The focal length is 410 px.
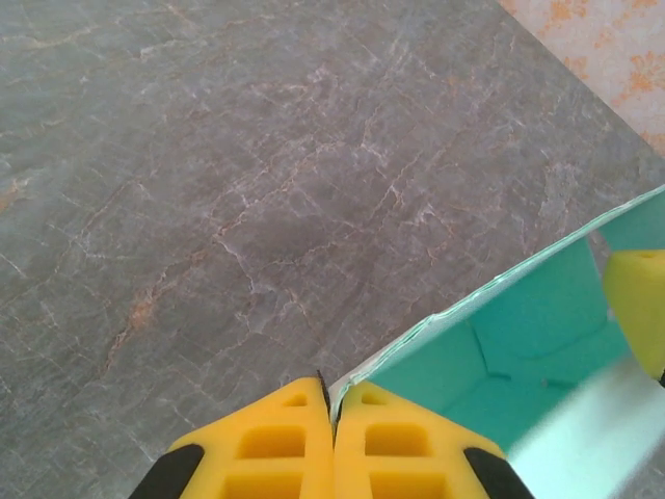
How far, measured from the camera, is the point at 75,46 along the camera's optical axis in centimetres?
29.2

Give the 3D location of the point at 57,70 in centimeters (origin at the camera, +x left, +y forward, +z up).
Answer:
(18.5, 27.7, 12.3)

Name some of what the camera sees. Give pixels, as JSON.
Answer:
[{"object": "box wall", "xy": [521, 332]}]

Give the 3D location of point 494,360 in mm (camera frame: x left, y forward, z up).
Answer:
(-98, 240, -65)

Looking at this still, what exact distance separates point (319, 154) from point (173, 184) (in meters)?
0.110

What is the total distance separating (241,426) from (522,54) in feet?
1.830

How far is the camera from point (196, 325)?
8.76 inches

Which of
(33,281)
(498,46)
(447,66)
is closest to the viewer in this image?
(33,281)

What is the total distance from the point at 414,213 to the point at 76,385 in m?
0.238

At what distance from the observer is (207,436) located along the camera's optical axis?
0.066 meters

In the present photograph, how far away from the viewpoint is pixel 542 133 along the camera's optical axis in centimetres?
41.8

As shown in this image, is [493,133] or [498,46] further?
[498,46]

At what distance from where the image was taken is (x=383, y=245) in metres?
0.287

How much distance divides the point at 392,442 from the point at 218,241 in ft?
0.656

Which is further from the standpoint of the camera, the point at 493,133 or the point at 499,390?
the point at 493,133

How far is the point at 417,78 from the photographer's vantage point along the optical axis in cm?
40.0

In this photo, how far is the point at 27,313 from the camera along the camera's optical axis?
201 mm

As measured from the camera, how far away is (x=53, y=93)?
0.877ft
